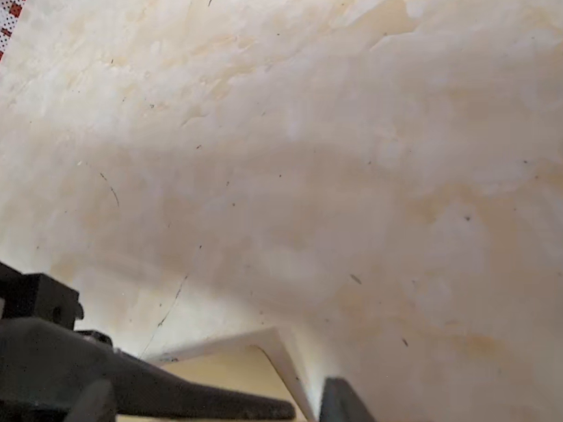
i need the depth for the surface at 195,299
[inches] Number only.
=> 11.5
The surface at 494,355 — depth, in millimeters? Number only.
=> 205
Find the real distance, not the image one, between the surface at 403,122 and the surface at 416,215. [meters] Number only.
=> 0.047
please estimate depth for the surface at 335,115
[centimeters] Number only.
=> 27.3
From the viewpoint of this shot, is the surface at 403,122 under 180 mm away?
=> No.
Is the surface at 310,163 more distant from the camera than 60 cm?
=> No.
